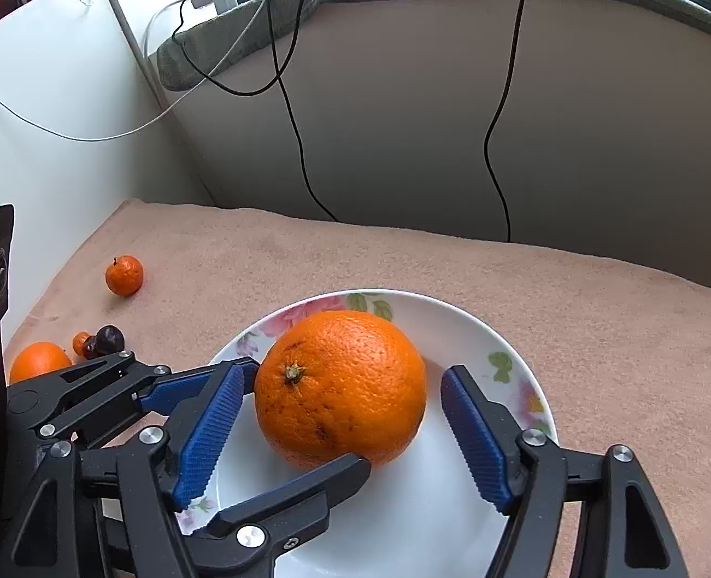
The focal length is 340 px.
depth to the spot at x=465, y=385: 0.10 m
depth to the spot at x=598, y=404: 0.13 m
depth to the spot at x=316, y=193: 0.44 m
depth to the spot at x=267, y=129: 0.39 m
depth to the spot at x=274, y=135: 0.39 m
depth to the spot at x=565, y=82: 0.21 m
